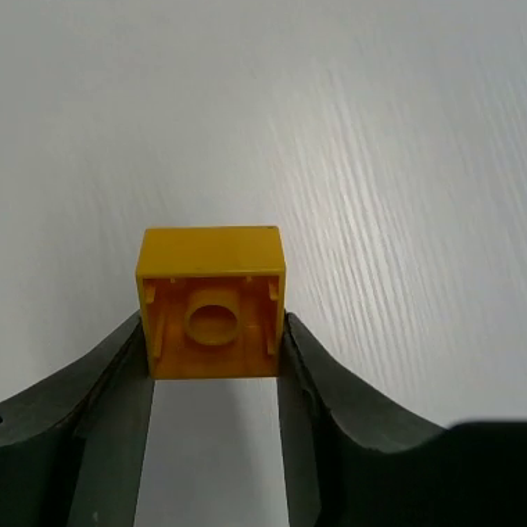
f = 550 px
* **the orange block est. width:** 3.3 centimetres
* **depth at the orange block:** 12.7 centimetres
